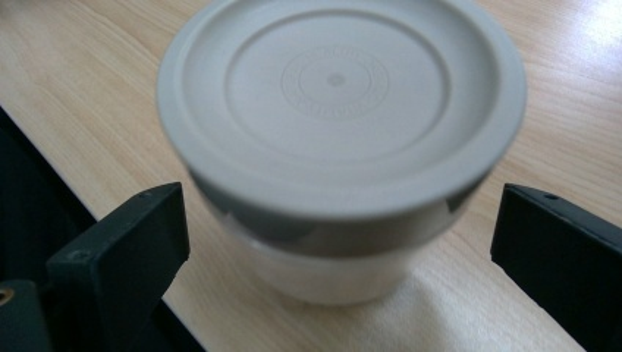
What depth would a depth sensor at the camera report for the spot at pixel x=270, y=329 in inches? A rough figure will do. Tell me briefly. 5 inches or so.
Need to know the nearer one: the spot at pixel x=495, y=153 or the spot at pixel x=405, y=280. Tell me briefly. The spot at pixel x=495, y=153 is in front.
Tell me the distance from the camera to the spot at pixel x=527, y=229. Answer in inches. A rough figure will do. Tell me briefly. Close to 3 inches.
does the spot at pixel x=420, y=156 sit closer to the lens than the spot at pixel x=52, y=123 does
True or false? True.
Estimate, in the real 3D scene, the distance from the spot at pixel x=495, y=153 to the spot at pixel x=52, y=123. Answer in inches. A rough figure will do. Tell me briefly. Around 9 inches, point to point.
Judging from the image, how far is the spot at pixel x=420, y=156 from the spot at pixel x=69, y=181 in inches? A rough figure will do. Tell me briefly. Just about 7 inches.
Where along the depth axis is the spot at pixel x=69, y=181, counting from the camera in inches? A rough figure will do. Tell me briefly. Roughly 6 inches.
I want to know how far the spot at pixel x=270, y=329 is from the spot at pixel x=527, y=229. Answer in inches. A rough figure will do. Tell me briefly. About 4 inches.
